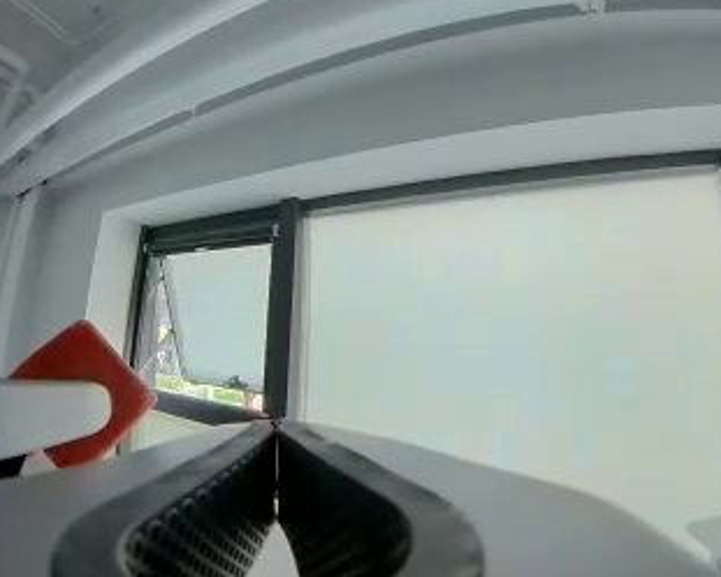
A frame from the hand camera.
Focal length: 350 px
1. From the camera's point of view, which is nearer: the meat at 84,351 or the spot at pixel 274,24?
From the camera's viewpoint, the closer of the meat at 84,351 and the spot at pixel 274,24 is the meat at 84,351.
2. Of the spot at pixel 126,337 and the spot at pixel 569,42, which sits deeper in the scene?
Measured from the camera, the farther of the spot at pixel 126,337 and the spot at pixel 569,42 is the spot at pixel 126,337.
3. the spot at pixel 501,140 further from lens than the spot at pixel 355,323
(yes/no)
No.
